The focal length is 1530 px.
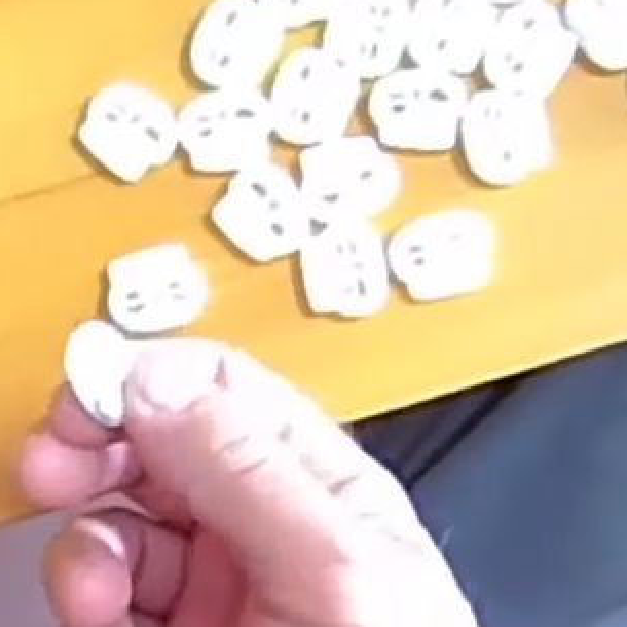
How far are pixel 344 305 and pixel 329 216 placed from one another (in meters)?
0.02

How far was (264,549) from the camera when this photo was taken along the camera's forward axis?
0.956ft

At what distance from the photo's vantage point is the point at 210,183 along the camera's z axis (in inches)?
14.49

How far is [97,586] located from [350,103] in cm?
13.6

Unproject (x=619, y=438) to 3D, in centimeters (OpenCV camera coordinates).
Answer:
(8.3, 3.4, 41.8)

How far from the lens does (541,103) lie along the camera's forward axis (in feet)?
1.22

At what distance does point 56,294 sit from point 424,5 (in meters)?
0.11

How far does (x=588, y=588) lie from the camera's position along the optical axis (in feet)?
1.37

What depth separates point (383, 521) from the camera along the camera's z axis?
1.032ft

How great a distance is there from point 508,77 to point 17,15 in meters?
0.12

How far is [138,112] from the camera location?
0.37 m

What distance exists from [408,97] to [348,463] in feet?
0.32

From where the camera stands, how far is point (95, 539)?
0.32 m

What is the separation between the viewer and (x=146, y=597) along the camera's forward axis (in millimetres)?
338

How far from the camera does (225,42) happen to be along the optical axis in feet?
1.22

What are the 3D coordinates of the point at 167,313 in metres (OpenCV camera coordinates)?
(-0.035, 0.000, 0.361)

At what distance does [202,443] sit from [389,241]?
91 millimetres

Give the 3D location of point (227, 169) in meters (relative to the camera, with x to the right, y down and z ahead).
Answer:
(-0.021, -0.035, 0.368)
